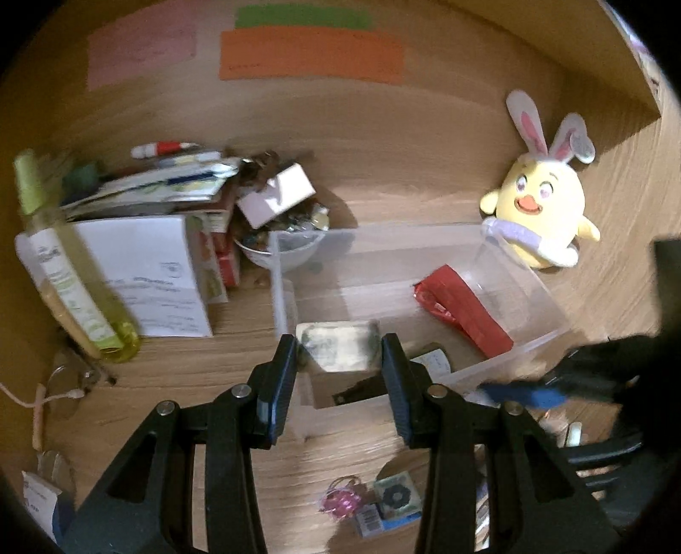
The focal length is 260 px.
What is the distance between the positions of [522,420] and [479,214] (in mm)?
442

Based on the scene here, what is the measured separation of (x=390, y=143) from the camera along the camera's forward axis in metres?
0.303

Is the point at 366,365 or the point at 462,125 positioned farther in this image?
the point at 462,125

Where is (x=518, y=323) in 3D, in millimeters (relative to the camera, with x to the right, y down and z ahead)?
(204, 54, 246)

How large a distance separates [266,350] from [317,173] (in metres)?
0.218

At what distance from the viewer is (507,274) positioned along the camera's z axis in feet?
0.855

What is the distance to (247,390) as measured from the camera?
7.8 centimetres

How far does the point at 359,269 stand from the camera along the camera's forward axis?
278 millimetres

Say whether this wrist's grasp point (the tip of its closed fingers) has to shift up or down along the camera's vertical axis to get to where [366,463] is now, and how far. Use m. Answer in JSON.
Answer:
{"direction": "down", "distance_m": 0.107}

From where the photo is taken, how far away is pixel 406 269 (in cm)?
29.4

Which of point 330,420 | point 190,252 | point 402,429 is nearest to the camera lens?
point 402,429

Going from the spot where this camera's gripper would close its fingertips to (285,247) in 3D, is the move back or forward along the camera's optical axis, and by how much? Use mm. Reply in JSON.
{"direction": "forward", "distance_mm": 106}

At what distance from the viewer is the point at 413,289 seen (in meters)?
0.274

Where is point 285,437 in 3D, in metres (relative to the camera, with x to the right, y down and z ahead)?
(-0.042, 0.125, 0.171)

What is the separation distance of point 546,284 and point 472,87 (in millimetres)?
321

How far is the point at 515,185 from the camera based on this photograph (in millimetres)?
315

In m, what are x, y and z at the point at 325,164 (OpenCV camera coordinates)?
(-0.018, -0.139, 0.305)

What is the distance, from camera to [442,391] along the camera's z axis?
7.5 cm

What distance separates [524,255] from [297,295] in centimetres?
32.3

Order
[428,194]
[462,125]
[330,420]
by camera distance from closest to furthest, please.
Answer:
[330,420]
[462,125]
[428,194]

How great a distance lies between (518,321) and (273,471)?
0.286 m

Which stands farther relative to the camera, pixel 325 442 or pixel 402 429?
pixel 325 442

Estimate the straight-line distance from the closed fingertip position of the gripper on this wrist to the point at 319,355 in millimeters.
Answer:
18

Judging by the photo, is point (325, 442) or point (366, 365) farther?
point (325, 442)

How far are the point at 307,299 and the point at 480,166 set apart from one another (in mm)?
337

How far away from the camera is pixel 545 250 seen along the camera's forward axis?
0.883 feet

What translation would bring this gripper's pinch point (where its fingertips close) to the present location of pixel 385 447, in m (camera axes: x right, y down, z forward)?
(0.036, 0.099, 0.040)
